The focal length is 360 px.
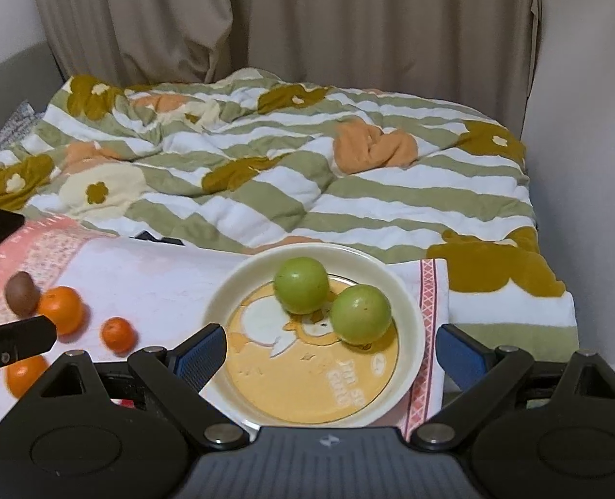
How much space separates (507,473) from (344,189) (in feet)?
2.564

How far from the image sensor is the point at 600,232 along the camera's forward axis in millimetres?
593

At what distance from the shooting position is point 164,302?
0.369 m

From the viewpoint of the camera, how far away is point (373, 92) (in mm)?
1162

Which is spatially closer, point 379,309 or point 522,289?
point 379,309

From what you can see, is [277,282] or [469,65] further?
[469,65]

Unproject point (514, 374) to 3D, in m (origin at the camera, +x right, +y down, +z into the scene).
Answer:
(0.049, 0.031, 0.073)

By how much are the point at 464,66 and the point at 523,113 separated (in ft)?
0.945

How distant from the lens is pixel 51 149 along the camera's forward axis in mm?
995

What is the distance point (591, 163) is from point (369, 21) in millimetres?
893

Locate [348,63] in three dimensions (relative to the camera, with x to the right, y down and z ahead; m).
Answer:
(0.149, -0.714, 1.252)

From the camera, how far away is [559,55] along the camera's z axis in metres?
0.736

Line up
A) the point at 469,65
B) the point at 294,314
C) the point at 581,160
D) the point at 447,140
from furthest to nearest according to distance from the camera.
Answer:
1. the point at 469,65
2. the point at 447,140
3. the point at 581,160
4. the point at 294,314

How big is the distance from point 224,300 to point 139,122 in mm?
932

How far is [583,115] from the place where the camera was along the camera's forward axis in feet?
2.144

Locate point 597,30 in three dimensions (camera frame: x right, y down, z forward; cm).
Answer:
(66.2, -50.8, 51.0)

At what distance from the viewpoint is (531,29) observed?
2.790 ft

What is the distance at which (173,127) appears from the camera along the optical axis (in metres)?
0.967

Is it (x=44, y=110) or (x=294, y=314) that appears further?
(x=44, y=110)

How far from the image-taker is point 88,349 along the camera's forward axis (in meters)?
0.328

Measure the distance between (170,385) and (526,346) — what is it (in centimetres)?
47.7

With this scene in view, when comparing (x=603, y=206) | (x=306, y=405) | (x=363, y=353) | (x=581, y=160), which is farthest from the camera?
(x=581, y=160)

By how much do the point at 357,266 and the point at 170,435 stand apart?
1.031 ft
